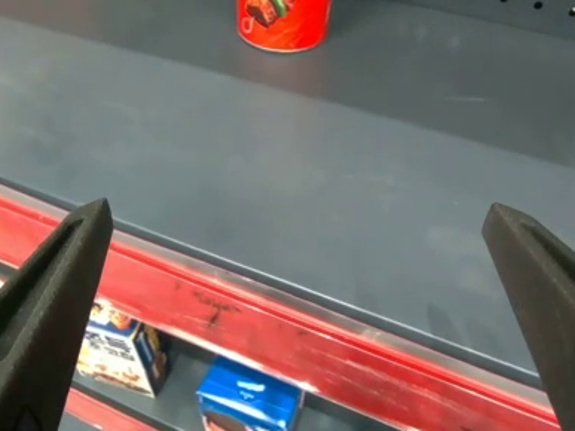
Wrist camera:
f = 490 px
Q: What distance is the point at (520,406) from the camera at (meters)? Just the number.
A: 0.223
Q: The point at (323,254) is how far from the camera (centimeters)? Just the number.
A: 25.9
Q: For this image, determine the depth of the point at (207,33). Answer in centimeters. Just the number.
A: 37.9
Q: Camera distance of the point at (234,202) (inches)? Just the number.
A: 10.8
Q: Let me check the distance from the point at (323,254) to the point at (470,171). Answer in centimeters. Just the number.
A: 12.0
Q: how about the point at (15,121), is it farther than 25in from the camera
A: No.
